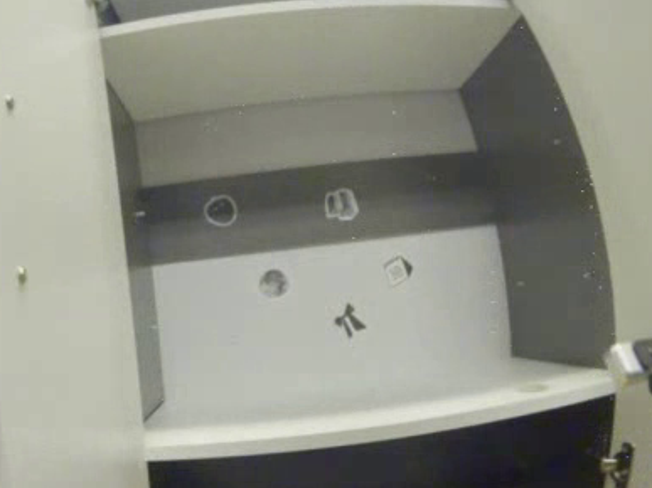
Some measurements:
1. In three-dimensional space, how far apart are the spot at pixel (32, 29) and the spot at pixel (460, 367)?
637 millimeters.
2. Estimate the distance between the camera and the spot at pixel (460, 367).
688 millimeters.
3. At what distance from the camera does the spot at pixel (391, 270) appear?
703 millimeters.
